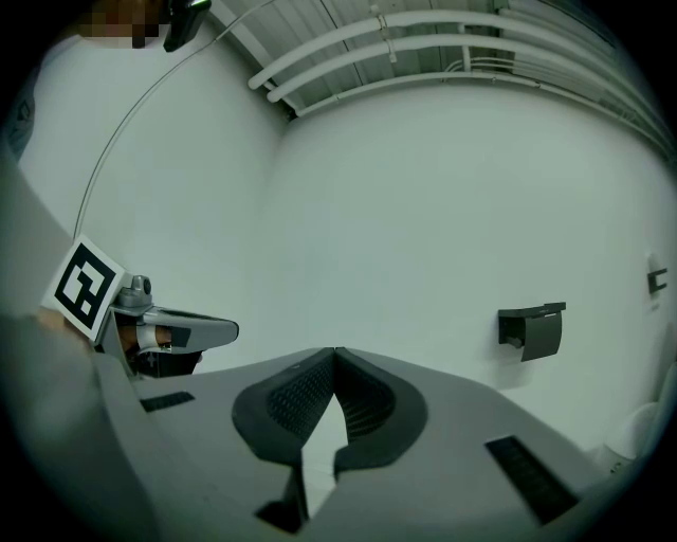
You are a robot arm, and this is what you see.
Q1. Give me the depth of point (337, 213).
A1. About 0.639 meters

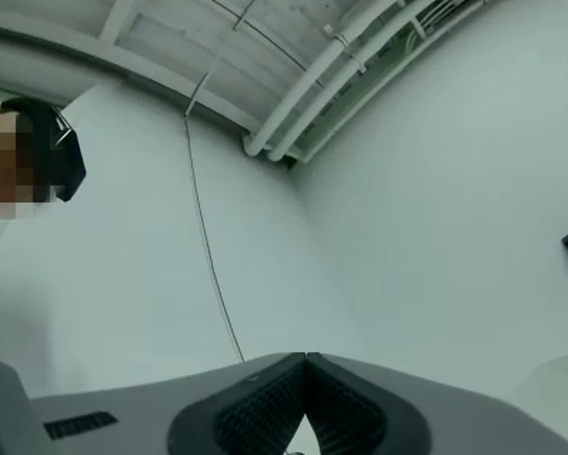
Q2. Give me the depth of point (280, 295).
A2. About 0.922 meters

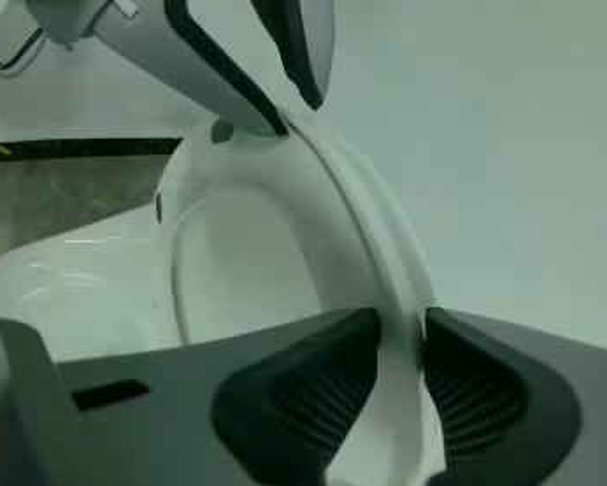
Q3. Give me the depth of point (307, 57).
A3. About 0.108 meters

